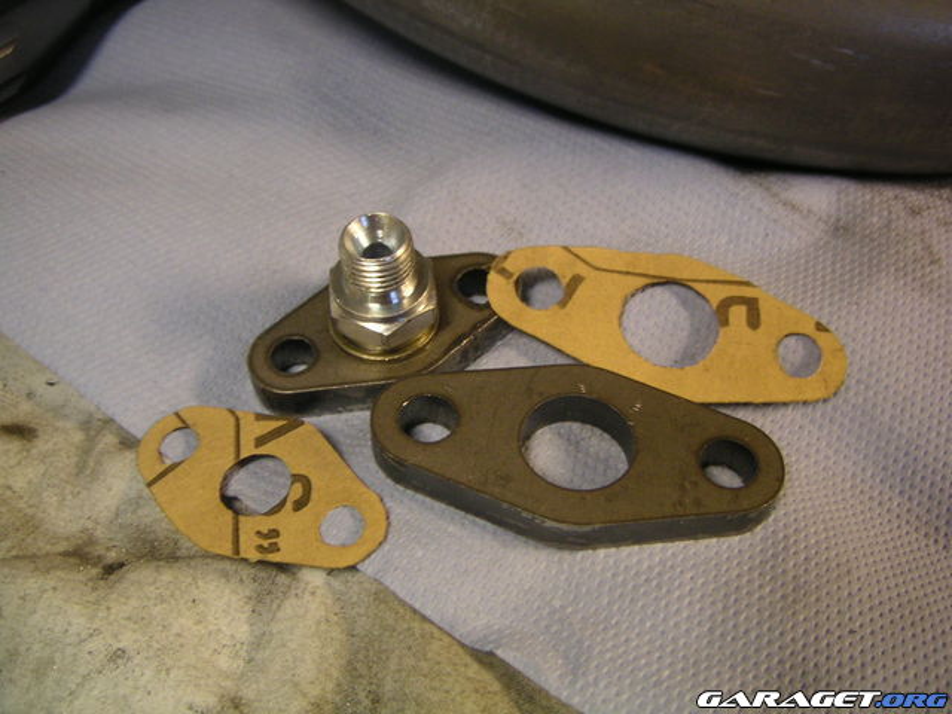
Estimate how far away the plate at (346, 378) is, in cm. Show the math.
Edge pixels: (249, 375), (493, 310)
Actual size ≈ 4.8 cm
Size in the image = √((493 - 249)² + (375 - 310)²) = 253 px
Focal length ≈ 1040 px
Depth = focal length × actual size / size in the image = 1040 × 4.8 / 253 = 19.7 cm
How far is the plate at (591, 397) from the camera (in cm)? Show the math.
Edge pixels: (373, 456), (783, 456)
Actual size ≈ 7.3 cm
Size in the image = 783 - 373 = 410 px
Depth = focal length × actual size / size in the image = 1040 × 7.3 / 410 = 18.5 cm
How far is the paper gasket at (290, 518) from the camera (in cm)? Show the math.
Edge pixels: (138, 468), (386, 509)
Actual size ≈ 4.4 cm
Size in the image = √((386 - 138)² + (509 - 468)²) = 251 px
Depth = focal length × actual size / size in the image = 1040 × 4.4 / 251 = 18.2 cm
